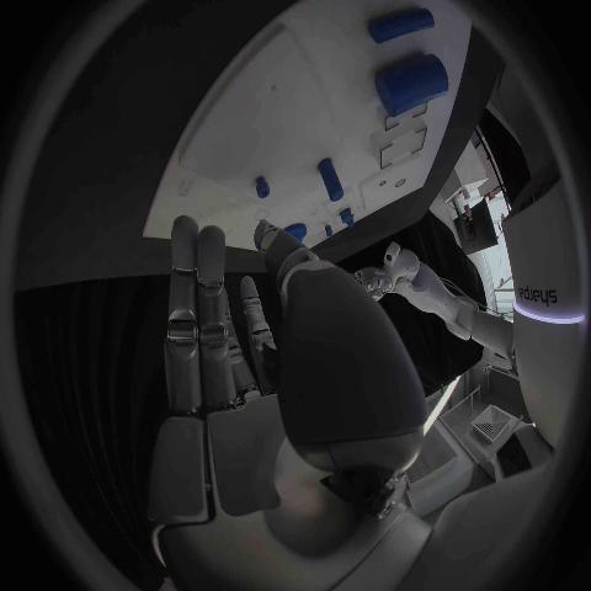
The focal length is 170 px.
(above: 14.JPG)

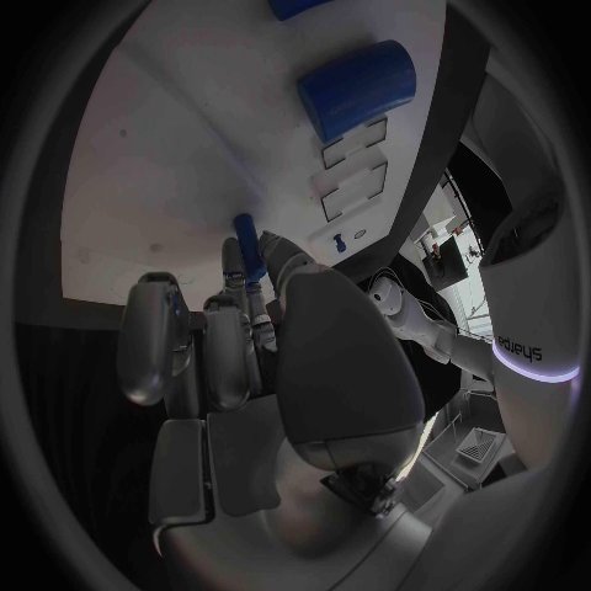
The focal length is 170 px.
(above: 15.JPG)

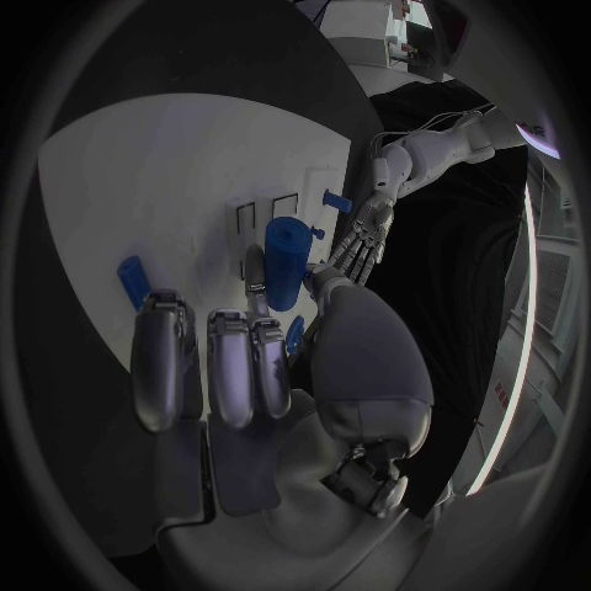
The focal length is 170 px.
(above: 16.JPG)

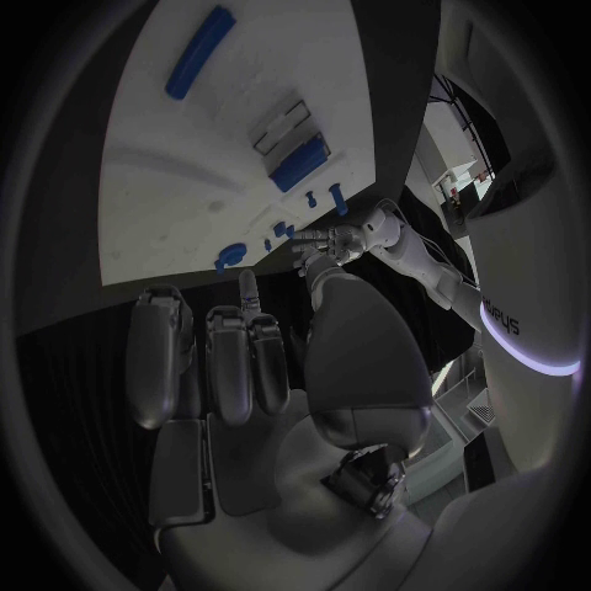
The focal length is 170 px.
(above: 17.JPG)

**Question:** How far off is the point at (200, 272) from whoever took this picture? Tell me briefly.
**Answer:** Roughly 35.3 cm.

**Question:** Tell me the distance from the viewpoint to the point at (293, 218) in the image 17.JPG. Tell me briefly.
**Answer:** Close to 32.0 cm.

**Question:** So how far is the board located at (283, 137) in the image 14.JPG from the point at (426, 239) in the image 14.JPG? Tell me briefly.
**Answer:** About 151.8 cm.

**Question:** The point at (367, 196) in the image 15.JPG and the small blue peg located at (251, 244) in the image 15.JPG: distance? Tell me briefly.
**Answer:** Approximately 12.1 cm.

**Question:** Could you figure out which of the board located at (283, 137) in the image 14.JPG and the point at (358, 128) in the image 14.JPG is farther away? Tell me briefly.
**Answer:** Probably the point at (358, 128) in the image 14.JPG.

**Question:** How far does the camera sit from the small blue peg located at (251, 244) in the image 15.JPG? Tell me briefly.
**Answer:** 12.0 cm or so.

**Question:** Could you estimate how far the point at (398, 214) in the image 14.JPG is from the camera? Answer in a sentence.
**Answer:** It's about 44.3 cm away.

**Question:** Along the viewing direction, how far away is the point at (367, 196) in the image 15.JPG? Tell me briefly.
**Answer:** 14.7 cm.

